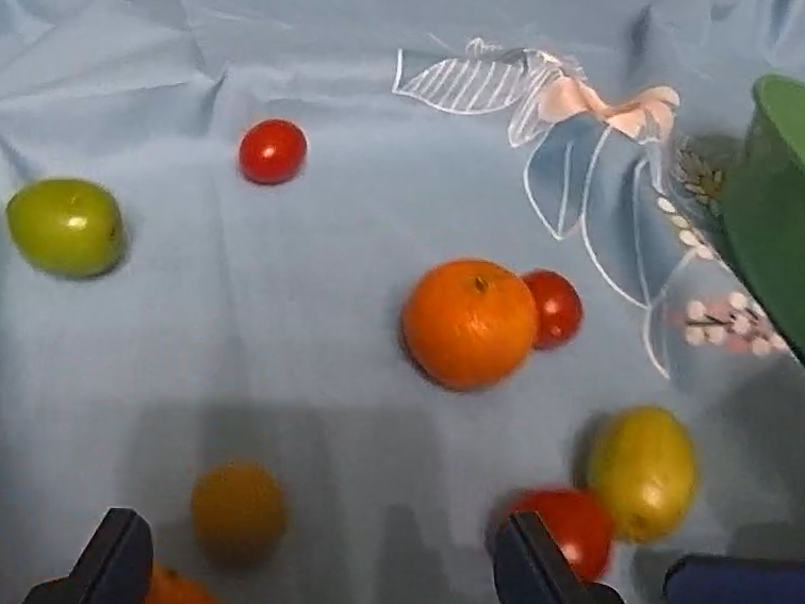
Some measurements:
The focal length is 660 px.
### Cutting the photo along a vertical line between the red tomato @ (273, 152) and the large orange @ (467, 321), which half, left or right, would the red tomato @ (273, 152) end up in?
left

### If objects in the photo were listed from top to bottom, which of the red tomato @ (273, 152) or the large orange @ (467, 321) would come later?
the large orange

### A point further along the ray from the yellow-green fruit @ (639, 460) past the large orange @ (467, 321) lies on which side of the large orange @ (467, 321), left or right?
left

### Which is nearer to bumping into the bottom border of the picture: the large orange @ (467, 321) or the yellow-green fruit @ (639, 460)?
the yellow-green fruit

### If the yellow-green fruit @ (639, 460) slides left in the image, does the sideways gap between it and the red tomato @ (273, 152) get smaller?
yes

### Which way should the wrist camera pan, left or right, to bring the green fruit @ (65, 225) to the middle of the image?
left

